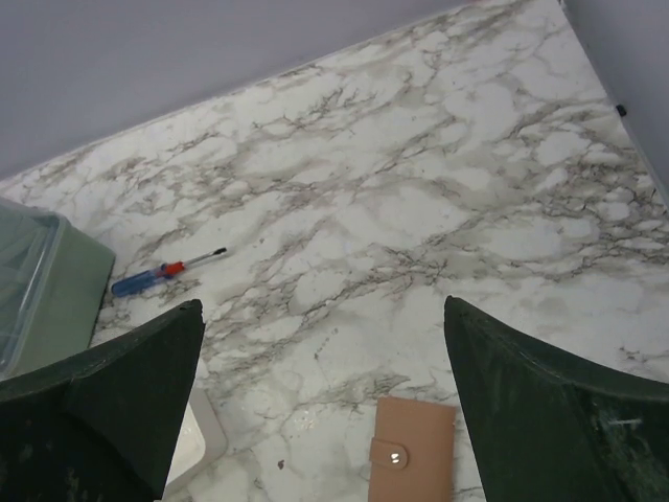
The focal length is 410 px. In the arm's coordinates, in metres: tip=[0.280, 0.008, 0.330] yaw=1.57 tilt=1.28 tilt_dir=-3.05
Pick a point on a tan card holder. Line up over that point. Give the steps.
Tan card holder: at (412, 443)
Where the gripper would land: (430, 383)
Error right in the image ~ -0.019 m
Error up in the image ~ -0.057 m
Image right, in the arm's axes = (cos(yaw), sin(yaw)) = (cos(1.57), sin(1.57)) = (0.001, 1.000)
Image up, in the arm's axes = (-sin(yaw), cos(yaw)) = (-1.000, 0.001)
Move = error right * image right + error up * image up = -0.019 * (0.001, 1.000) + (-0.057) * (-1.000, 0.001) = (0.057, -0.019) m
Goal = tip + move = (0.280, 0.008) + (0.057, -0.019) = (0.337, -0.011) m
Distance to move = sqrt(0.057**2 + (-0.019)**2) = 0.060 m
Lined up to begin with (within 0.02 m)? 0.060 >= 0.02, so no
